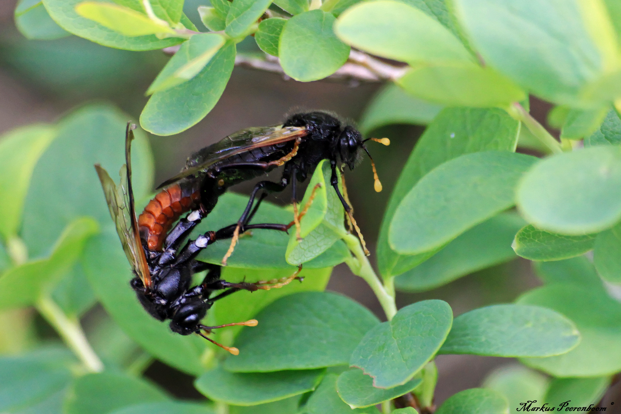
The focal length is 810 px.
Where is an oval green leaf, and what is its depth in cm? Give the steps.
Position in the image: (437, 151)
Endpoints: (378, 265), (485, 109)
Size in pixels = sqrt((485 - 378)**2 + (265 - 109)**2) = 189 px
True size ~ 2.1 cm
Depth = focal length * true size / size in pixels = 810 * 2.1 / 189 = 9.0 cm
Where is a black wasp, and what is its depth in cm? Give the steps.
Position in the image: (279, 151)
Endpoints: (160, 187), (388, 140)
Size in pixels = sqrt((388 - 160)**2 + (187 - 140)**2) = 233 px
True size ~ 3.1 cm
Depth = focal length * true size / size in pixels = 810 * 3.1 / 233 = 10.8 cm
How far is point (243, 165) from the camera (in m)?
0.110
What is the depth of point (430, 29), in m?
0.067
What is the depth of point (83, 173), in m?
0.127
